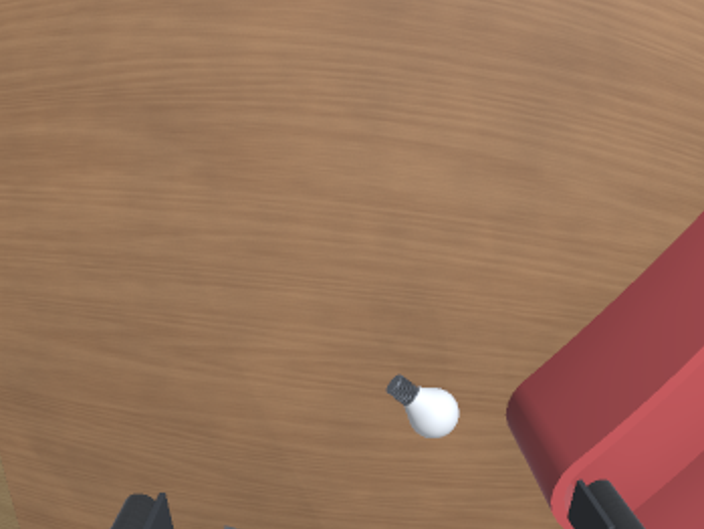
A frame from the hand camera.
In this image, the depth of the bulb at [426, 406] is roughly 0.242 meters.
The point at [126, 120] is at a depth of 0.235 meters.
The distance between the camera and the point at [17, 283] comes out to 0.253 meters.
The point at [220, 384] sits 0.264 meters from the camera.
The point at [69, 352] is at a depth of 0.261 meters.
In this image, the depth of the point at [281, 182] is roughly 0.242 meters.
